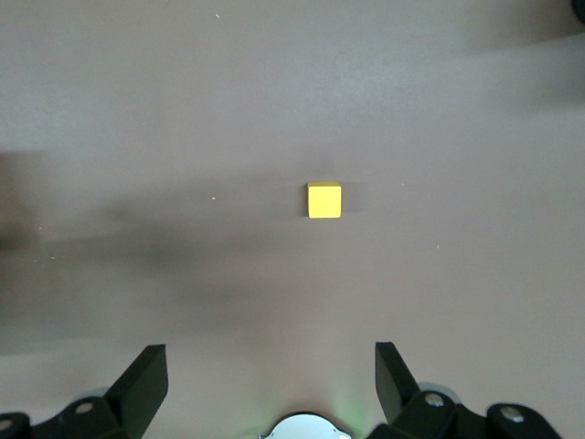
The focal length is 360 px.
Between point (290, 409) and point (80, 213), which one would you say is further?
point (290, 409)

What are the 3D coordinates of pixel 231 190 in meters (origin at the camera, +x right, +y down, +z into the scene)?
(-0.105, -0.050, 0.589)

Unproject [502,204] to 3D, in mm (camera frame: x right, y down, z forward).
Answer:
(348, -28, 590)

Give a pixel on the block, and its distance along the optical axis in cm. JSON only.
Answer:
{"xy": [324, 200], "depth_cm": 54.5}

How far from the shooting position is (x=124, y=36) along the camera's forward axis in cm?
52.5

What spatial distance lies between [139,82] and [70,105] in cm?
11.8

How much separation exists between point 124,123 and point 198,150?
0.12 meters

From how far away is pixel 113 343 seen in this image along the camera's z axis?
0.67 meters

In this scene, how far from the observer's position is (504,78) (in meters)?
0.54

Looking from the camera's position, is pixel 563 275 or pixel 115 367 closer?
pixel 563 275

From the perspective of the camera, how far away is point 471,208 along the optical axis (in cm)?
59.2

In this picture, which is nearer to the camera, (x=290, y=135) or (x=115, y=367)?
(x=290, y=135)

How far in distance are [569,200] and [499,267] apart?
15.5 centimetres

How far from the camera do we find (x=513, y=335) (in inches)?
25.93

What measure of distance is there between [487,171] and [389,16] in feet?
0.94

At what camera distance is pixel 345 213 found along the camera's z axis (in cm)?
59.8

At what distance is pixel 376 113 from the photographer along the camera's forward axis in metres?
0.55

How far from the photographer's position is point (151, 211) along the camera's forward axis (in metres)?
0.60
